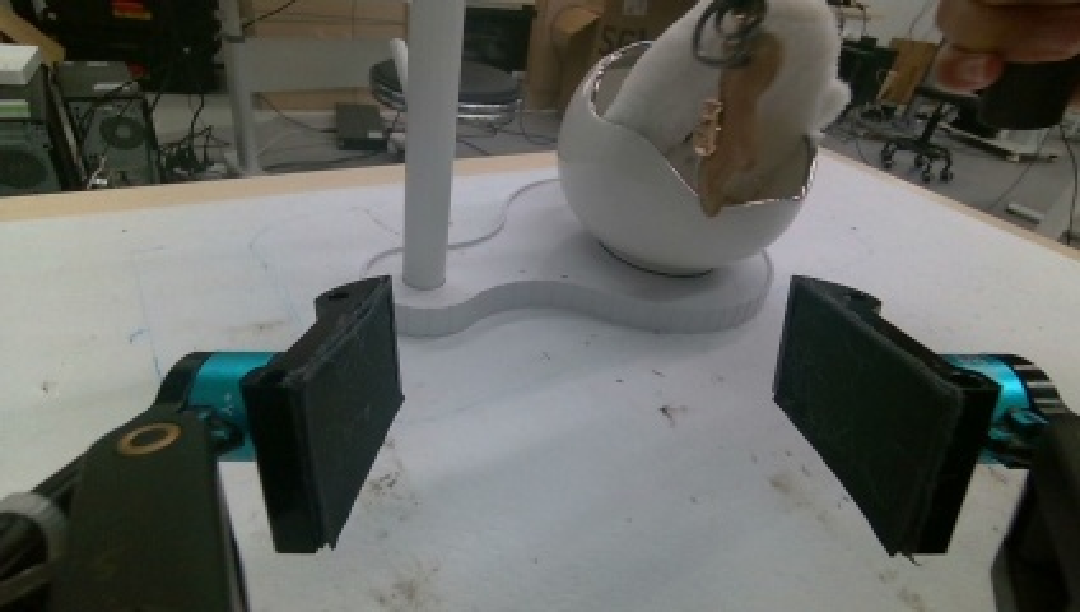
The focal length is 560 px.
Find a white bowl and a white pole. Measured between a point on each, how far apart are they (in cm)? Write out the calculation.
White bowl: pixel (632, 197), depth ≈ 26.5 cm
White pole: pixel (434, 197), depth ≈ 23.9 cm
Gap across the image ≈ 9.0 cm
Depth gap = 26.5 − 23.9 = 2.6 cm
Total distance = √(gap across the image² + depth gap²) = √(9.0² + 2.6²) = 9.4 cm
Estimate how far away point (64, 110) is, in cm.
123.8
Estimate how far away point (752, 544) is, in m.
0.190
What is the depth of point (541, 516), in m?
0.186
